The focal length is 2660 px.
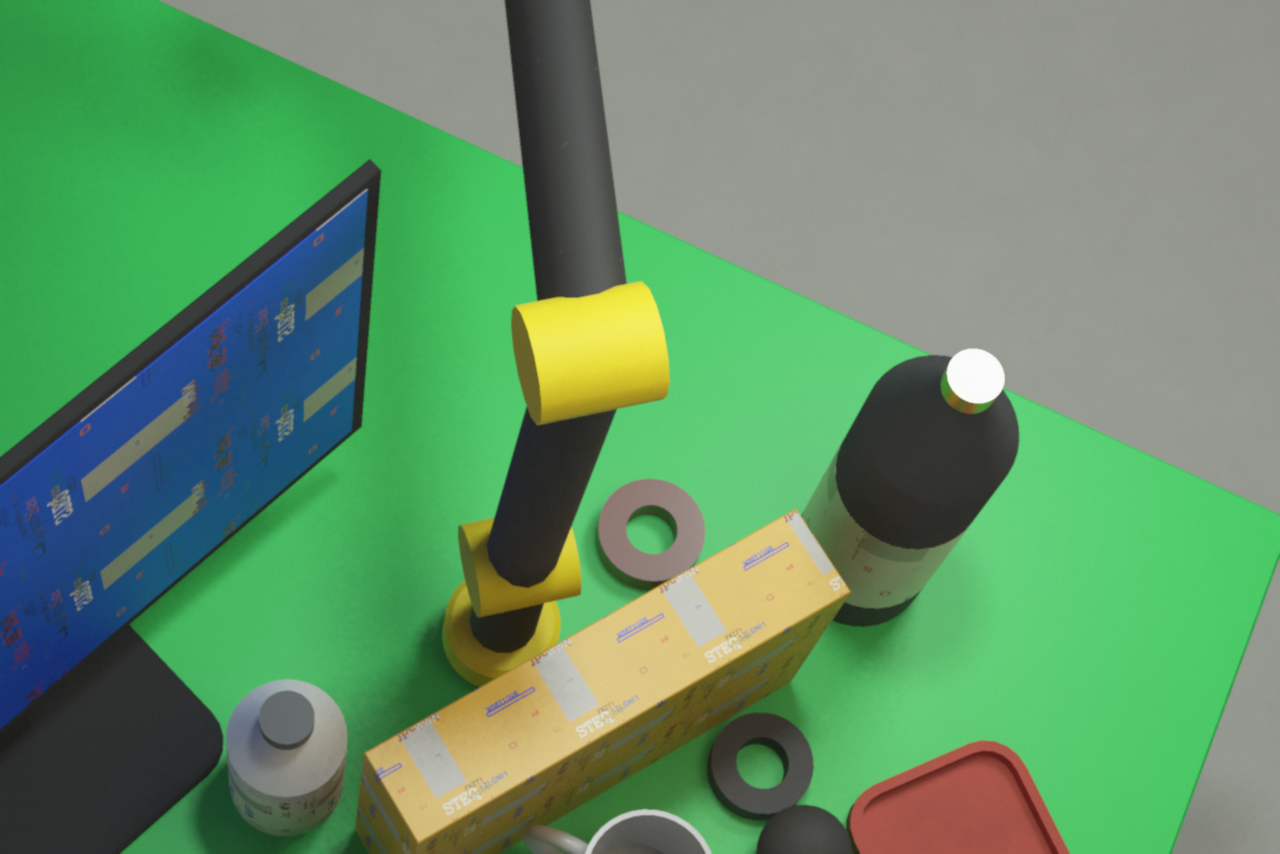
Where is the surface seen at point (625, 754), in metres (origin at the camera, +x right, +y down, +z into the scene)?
(-0.008, 0.187, 1.516)

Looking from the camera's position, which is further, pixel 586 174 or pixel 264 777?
pixel 264 777

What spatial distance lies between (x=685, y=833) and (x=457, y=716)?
184 mm

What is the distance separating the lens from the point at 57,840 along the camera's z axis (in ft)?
5.05

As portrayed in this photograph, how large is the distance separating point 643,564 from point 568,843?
20.0 centimetres

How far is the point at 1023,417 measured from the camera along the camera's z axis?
5.647 ft

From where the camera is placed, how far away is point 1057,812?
64.16 inches

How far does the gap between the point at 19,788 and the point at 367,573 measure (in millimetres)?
243

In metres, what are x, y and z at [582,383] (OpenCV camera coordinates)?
(-0.025, -0.019, 1.144)

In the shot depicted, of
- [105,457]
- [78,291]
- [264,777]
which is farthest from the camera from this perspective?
[78,291]

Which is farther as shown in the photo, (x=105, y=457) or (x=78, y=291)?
(x=78, y=291)

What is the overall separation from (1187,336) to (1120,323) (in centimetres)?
6.6

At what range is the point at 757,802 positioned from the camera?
62.55 inches

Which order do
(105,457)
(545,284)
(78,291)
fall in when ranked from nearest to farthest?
(545,284) → (105,457) → (78,291)

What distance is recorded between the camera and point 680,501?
1.65 m

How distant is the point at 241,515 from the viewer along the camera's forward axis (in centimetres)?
152.2

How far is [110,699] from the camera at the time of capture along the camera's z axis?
157.1 centimetres

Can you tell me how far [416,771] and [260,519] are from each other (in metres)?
0.29

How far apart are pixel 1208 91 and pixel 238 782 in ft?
4.87

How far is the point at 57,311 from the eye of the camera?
65.52 inches

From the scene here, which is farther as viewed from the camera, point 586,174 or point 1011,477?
point 1011,477

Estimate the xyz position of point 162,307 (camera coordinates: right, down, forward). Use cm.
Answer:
(-30.1, -7.5, 167.4)

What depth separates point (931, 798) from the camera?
162.0 centimetres
